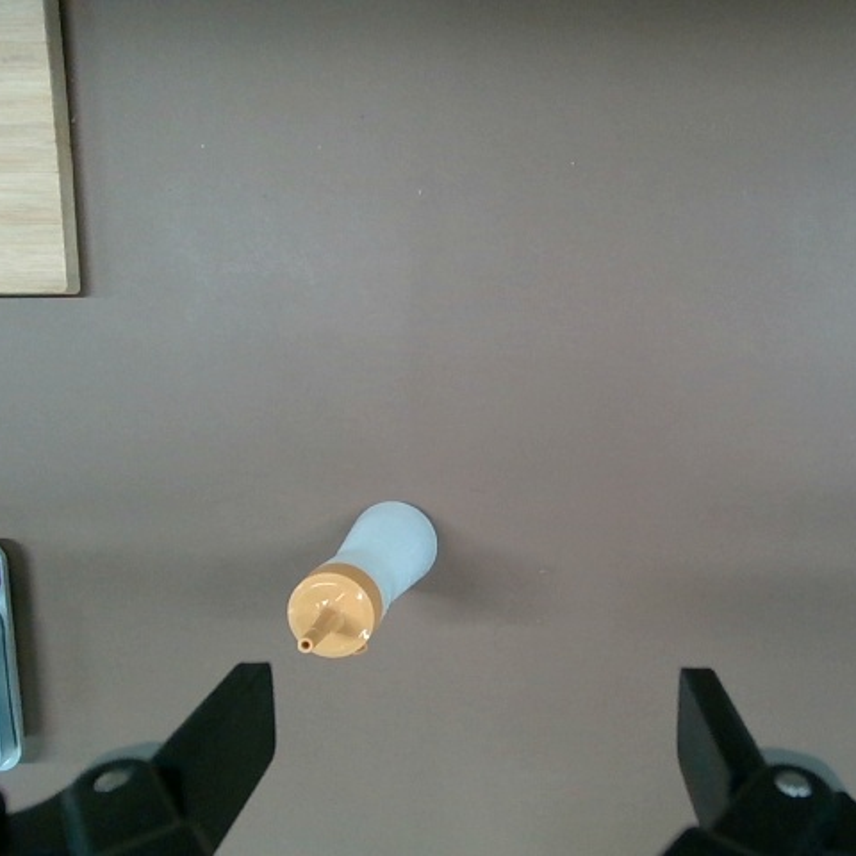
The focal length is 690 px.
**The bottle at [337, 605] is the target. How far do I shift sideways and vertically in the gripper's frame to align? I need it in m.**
left 0.10 metres; down 0.07 metres

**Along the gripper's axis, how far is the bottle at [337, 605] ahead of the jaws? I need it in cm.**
approx. 23 centimetres

